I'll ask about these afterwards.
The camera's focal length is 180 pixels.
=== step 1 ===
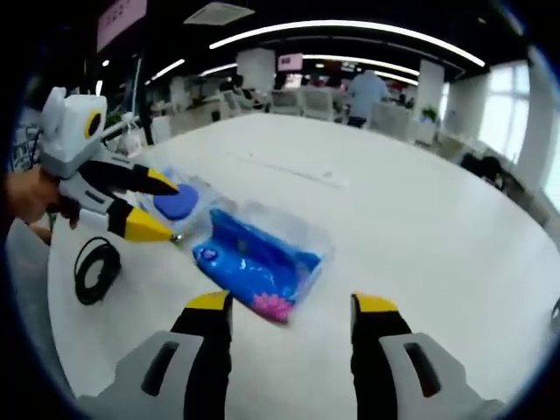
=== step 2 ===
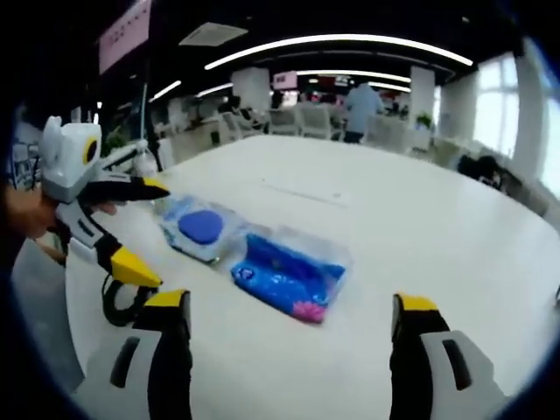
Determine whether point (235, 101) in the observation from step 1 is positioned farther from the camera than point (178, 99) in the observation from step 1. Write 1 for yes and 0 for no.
0

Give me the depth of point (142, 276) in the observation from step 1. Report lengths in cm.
The distance between the lens and point (142, 276) in the observation from step 1 is 16.8cm.

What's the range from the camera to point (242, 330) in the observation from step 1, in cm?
By my estimate, point (242, 330) in the observation from step 1 is 13.9cm from the camera.

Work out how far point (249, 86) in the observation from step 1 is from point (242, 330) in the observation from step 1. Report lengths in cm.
distance from point (249, 86) in the observation from step 1 to point (242, 330) in the observation from step 1 is roughly 549.3cm

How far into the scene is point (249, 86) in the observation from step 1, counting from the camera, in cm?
The range from the camera to point (249, 86) in the observation from step 1 is 416.4cm.

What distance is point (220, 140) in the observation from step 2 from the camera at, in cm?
Seen from the camera, point (220, 140) in the observation from step 2 lies at a depth of 435.3cm.

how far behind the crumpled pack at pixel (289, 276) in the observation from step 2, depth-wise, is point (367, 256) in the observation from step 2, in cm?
The camera's distance to point (367, 256) in the observation from step 2 is greater than its distance to the crumpled pack at pixel (289, 276) in the observation from step 2 by 3.8cm.

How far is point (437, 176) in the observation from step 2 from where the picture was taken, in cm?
The estimated depth of point (437, 176) in the observation from step 2 from the camera is 54.3cm.

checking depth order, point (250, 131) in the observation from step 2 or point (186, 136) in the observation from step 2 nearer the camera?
Comparing point (250, 131) in the observation from step 2 and point (186, 136) in the observation from step 2, the smaller distance from the camera belongs to point (250, 131) in the observation from step 2.

